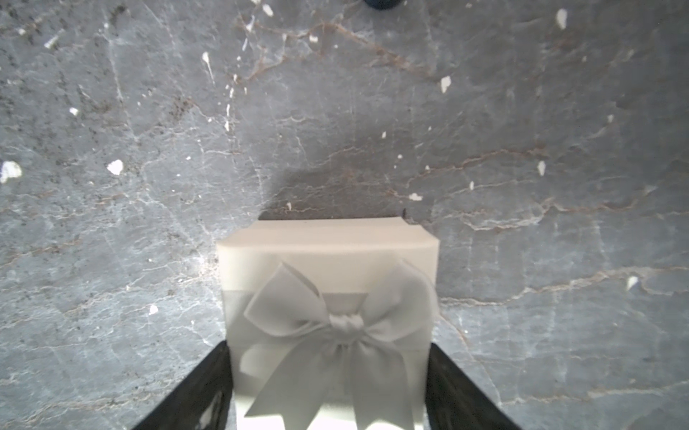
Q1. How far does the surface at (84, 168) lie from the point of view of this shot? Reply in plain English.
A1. The distance between the lens and the surface at (84, 168) is 0.115 m.

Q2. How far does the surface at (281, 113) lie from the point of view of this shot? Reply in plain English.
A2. The distance between the lens and the surface at (281, 113) is 0.108 m.

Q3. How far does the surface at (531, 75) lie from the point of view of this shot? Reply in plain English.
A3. The distance between the lens and the surface at (531, 75) is 0.104 m.

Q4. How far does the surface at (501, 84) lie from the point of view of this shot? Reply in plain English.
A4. The distance between the lens and the surface at (501, 84) is 0.105 m.

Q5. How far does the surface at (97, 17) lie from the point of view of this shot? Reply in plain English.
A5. The distance between the lens and the surface at (97, 17) is 0.101 m.

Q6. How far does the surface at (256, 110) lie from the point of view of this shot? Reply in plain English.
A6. The distance between the lens and the surface at (256, 110) is 0.108 m.

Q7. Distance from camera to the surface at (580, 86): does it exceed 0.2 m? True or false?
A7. False.

